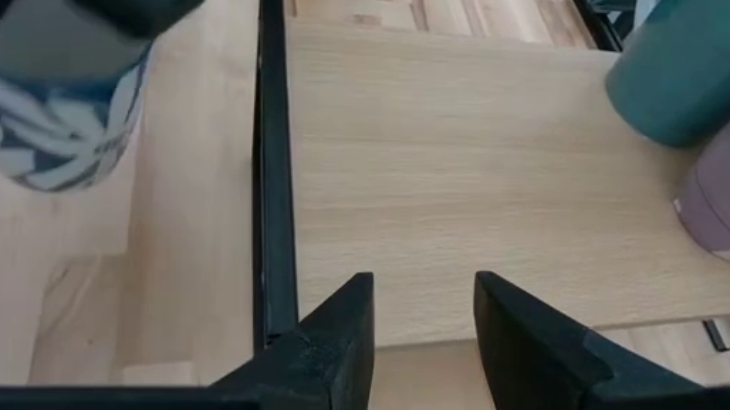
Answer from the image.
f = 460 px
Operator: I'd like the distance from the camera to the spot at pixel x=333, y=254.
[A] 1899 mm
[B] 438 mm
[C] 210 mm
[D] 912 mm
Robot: C
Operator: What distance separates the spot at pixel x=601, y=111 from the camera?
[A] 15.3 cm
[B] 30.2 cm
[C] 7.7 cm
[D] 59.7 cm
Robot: B
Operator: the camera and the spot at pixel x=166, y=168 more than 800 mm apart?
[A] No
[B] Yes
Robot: A
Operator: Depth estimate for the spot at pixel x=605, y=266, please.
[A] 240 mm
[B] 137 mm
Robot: A
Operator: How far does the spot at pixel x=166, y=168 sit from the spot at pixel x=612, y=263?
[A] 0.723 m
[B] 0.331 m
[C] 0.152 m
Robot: B
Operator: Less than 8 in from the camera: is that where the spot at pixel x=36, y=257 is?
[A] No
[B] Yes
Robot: A
